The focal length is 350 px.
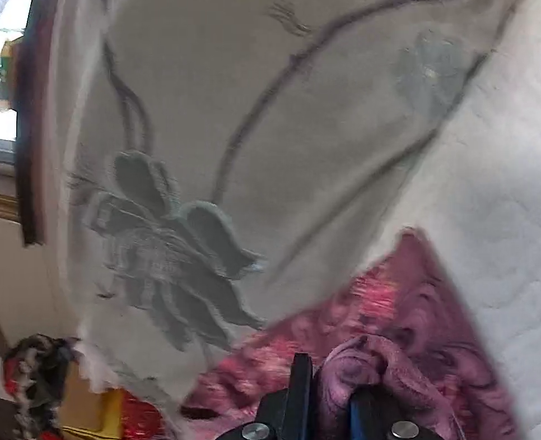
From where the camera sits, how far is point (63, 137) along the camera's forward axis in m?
0.228

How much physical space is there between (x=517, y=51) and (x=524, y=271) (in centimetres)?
10.9

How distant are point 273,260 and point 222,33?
0.426 feet

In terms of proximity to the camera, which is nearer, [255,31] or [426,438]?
[426,438]

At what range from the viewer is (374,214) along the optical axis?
0.179 meters

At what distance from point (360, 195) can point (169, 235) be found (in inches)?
5.03

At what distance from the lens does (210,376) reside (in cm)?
27.9

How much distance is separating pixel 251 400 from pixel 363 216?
6.36 inches

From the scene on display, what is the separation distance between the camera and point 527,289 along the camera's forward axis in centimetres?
9.8

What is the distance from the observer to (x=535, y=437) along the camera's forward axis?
0.237 feet

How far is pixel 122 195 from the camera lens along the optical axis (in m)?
0.223

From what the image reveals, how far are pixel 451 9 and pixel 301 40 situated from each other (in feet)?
0.239

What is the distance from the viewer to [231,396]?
25.2 cm

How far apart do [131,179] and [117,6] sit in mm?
111

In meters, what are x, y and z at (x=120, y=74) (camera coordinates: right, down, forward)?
(-0.088, -0.085, 0.173)

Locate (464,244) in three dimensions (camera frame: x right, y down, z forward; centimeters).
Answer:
(8.6, 0.9, 13.6)

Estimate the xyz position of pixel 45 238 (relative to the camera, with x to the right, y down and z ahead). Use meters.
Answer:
(-0.548, 0.022, 0.703)

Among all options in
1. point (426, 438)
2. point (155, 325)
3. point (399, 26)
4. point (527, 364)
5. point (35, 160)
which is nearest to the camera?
point (426, 438)

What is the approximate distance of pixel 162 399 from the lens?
1.219ft

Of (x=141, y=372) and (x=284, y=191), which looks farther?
(x=141, y=372)

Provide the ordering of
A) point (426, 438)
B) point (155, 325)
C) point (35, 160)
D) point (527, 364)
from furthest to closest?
point (35, 160) > point (155, 325) > point (527, 364) > point (426, 438)

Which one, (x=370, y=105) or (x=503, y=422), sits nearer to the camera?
(x=503, y=422)

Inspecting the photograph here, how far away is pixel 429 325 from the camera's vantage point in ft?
0.386
